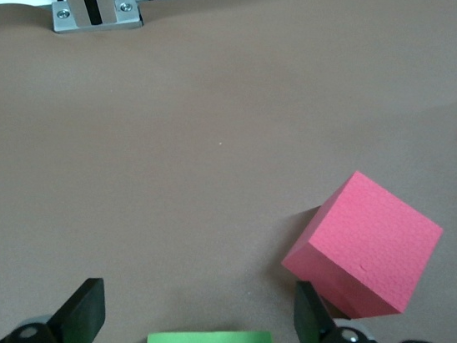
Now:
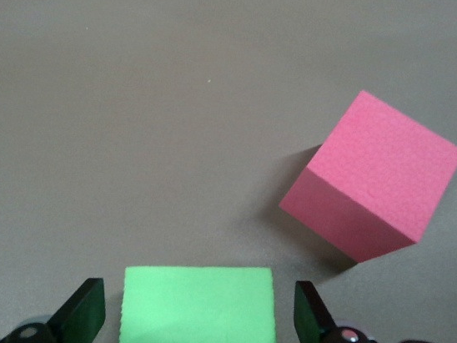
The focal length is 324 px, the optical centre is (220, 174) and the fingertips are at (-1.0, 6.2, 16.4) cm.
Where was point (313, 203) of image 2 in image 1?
[312, 267]
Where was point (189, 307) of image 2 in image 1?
out of view
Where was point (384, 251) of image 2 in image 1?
[374, 314]
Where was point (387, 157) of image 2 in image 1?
[377, 233]
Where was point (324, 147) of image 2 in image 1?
[324, 223]
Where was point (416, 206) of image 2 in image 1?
[401, 279]
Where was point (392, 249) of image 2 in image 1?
[381, 314]
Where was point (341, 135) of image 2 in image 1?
[338, 212]
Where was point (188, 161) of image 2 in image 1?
[200, 219]
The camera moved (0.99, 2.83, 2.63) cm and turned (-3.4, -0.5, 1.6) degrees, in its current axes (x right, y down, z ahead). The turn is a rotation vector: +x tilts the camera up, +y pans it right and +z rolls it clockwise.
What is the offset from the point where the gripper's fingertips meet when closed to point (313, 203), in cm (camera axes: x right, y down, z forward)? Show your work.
Same point in image 1: (312, 267)
Lens distortion: small
Without the rotation = (312, 267) rotated by (3.4, 0.5, -1.6) degrees = (316, 244)
Shift in y = 244 − 203 = 41 px
Pixels from centre = 244 − 174 = 70 px
Depth = (focal length × move down − pixels from centre × move ahead) / shift = (324 × 2.83 − 70 × 2.63) / 41 = (916.92 − 184.1) / 41 = 732.82 / 41 = 17.9 cm
Right of the camera = (x − centre x) × depth / focal length = (313 − 220) × 17.9 / 324 = 5.1 cm
Down from the camera = (y − centre y) × depth / focal length = (203 − 174) × 17.9 / 324 = 1.6 cm
Offset = (right, down, depth) − fingertips = (5.1, 1.6, 17.9) − (-1.0, 6.2, 16.4) = (6.1, -4.6, 1.5) cm
Between the fingers? no
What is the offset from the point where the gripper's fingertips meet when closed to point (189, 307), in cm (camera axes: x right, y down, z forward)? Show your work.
Same point in image 1: out of view, so can't triangulate
Depth ≈ 12.5 cm
Right of the camera = (x − centre x) × depth / focal length = (189 − 220) × 12.5 / 324 = -1.2 cm
Down from the camera = (y − centre y) × depth / focal length = (307 − 174) × 12.5 / 324 = 5.1 cm
Offset = (right, down, depth) − fingertips = (-1.2, 5.1, 12.5) − (-1.0, 6.2, 16.4) = (-0.2, -1.1, -3.9) cm
Between the fingers? maybe
